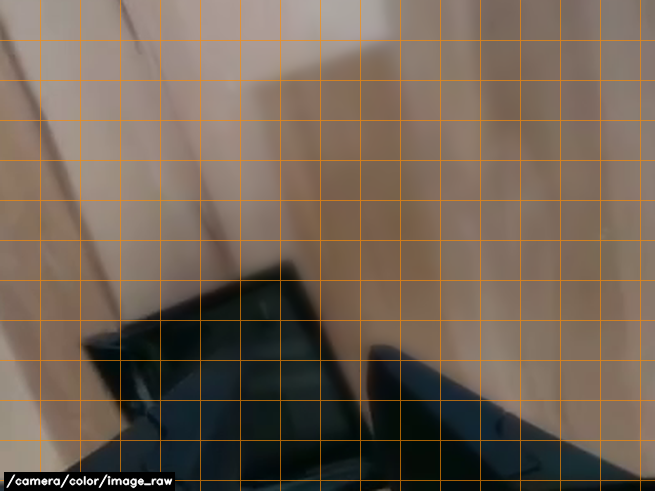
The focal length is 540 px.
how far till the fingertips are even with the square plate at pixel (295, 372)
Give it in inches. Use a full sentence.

Along where the gripper points, the separation between its tips and the square plate at pixel (295, 372) is 0.9 inches.

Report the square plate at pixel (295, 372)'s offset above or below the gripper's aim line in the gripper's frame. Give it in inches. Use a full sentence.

Aligning the fingers with the square plate at pixel (295, 372), as seen in the wrist camera, takes a vertical move of 0.6 inches down.

